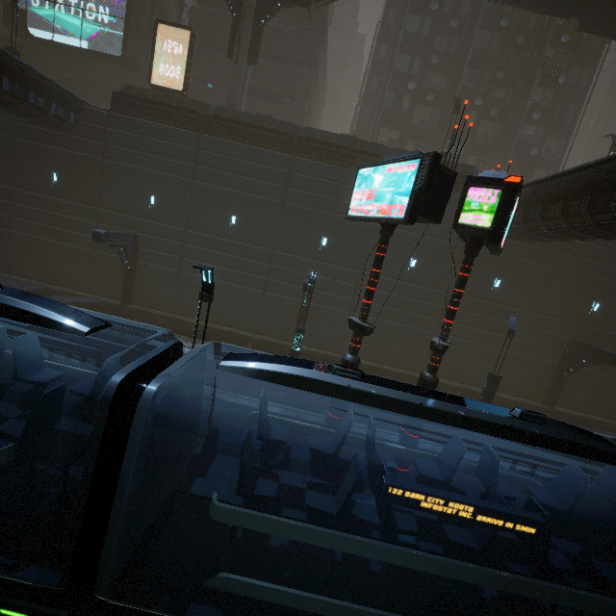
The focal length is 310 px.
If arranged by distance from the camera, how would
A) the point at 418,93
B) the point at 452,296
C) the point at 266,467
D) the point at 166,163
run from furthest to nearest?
1. the point at 418,93
2. the point at 166,163
3. the point at 452,296
4. the point at 266,467

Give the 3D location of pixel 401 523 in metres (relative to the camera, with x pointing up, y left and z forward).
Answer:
(-2.89, -1.26, 4.14)

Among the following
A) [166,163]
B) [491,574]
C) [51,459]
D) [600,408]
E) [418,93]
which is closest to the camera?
[491,574]

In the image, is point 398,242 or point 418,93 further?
point 418,93

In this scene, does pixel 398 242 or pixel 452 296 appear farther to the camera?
pixel 398 242

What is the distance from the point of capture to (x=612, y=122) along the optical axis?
194 feet

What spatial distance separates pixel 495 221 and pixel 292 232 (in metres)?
14.6

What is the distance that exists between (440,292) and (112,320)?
802 inches

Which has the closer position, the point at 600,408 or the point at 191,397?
the point at 191,397

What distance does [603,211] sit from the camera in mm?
11695

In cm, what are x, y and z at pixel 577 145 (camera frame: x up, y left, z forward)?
(3614, -5994, 6862)

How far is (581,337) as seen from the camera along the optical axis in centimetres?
2058

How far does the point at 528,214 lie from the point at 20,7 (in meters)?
45.1

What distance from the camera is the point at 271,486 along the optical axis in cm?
422

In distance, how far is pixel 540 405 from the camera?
2102 centimetres

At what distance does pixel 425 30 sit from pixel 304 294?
25.8m

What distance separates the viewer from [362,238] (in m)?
20.2

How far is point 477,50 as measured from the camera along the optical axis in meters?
26.2

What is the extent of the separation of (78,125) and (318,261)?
1746 cm

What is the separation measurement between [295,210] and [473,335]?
14509 mm

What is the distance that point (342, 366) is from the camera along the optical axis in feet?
14.9

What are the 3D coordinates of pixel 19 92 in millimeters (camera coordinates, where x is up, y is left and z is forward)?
(10979, 14712, 15719)

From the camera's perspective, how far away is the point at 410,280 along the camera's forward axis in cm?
2058
